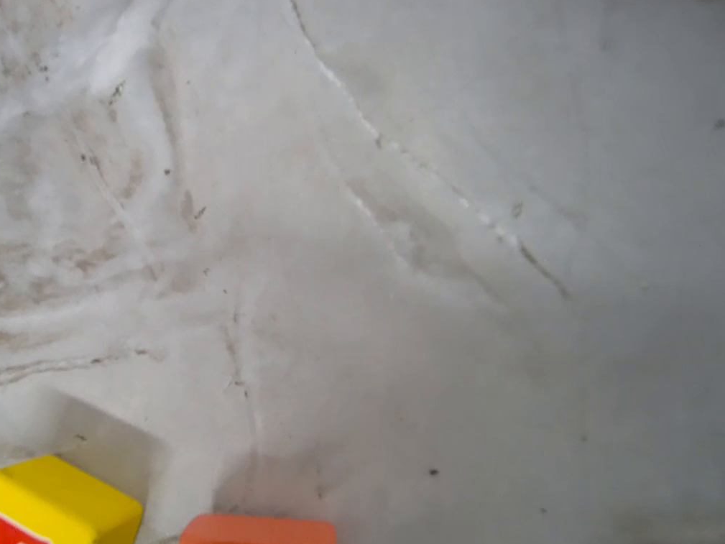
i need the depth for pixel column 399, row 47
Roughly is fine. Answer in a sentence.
Looking through the camera, pixel column 399, row 47 is about 11 cm away.
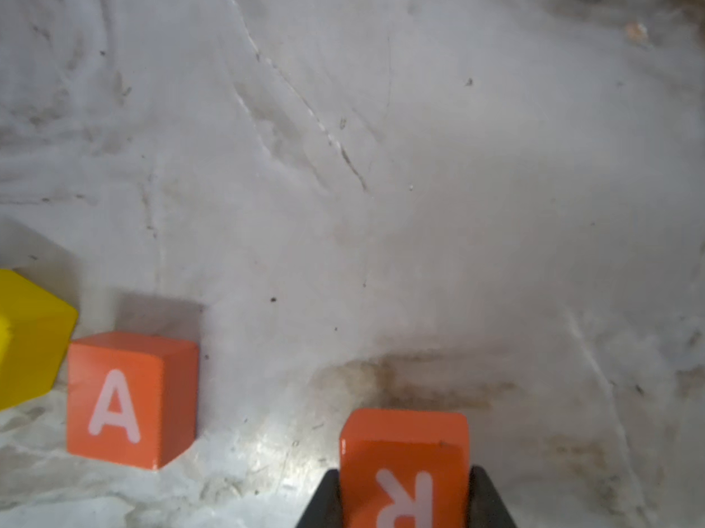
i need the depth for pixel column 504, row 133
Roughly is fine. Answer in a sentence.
Looking through the camera, pixel column 504, row 133 is about 9 cm away.
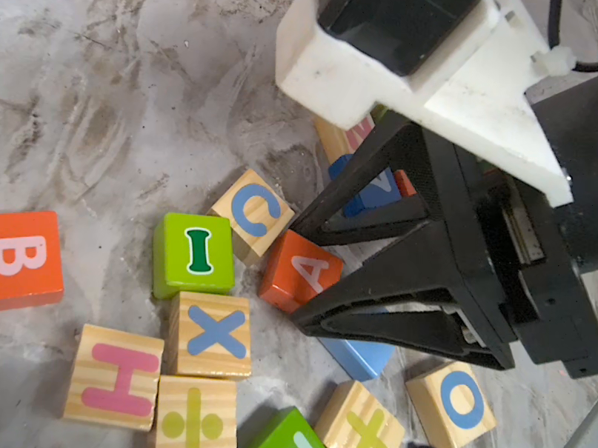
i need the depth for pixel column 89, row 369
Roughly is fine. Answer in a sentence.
Looking through the camera, pixel column 89, row 369 is about 16 cm away.
